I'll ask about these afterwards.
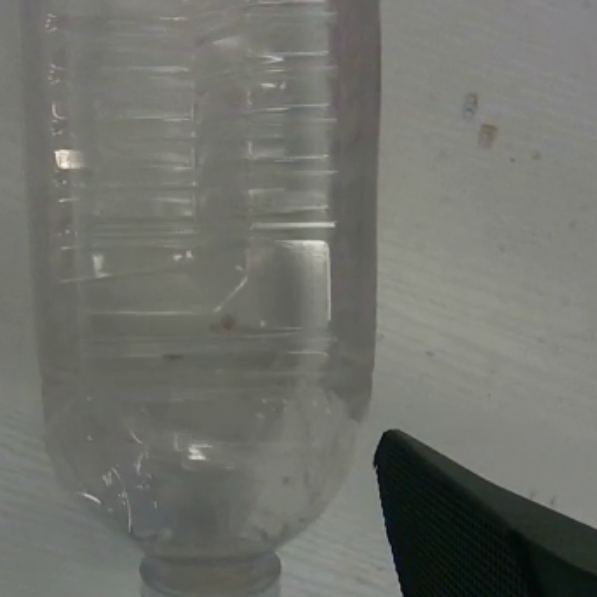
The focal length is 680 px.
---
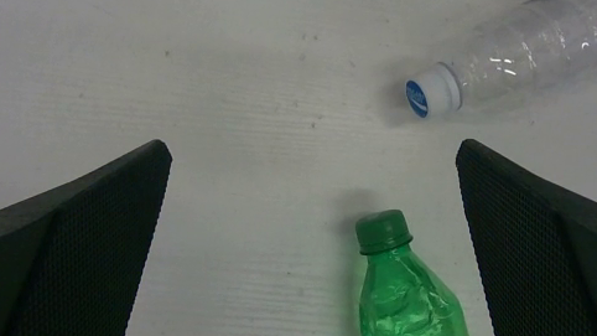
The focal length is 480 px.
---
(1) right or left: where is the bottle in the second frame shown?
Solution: right
